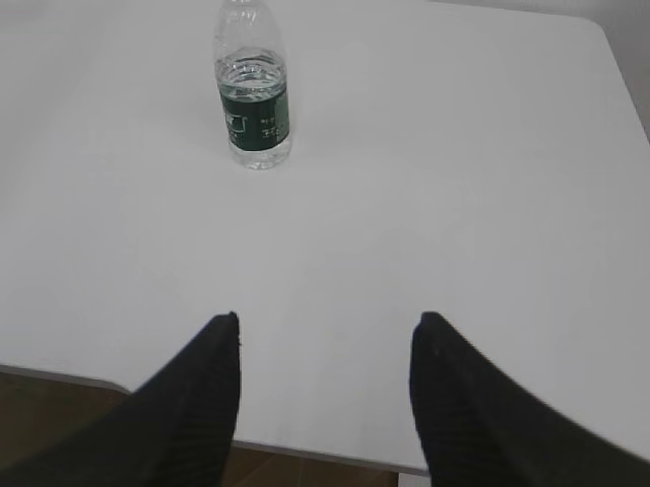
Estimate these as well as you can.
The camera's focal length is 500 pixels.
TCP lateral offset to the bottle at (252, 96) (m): left: 0.05
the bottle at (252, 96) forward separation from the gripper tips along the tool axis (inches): 12
